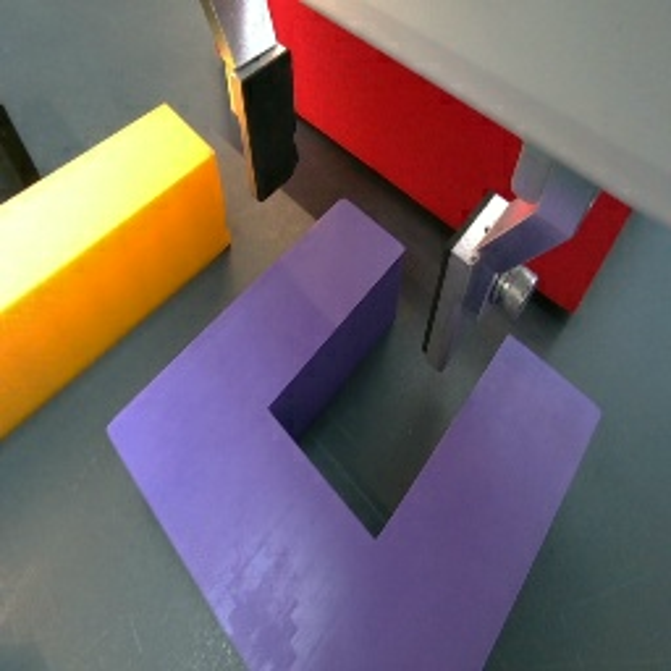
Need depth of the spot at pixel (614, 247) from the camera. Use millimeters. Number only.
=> 183
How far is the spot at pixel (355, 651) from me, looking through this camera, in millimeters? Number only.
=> 89
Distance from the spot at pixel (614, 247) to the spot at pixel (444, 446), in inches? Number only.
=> 5.2
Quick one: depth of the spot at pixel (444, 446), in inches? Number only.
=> 4.4
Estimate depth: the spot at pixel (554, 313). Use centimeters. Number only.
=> 16.7
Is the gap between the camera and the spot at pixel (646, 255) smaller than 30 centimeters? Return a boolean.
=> true
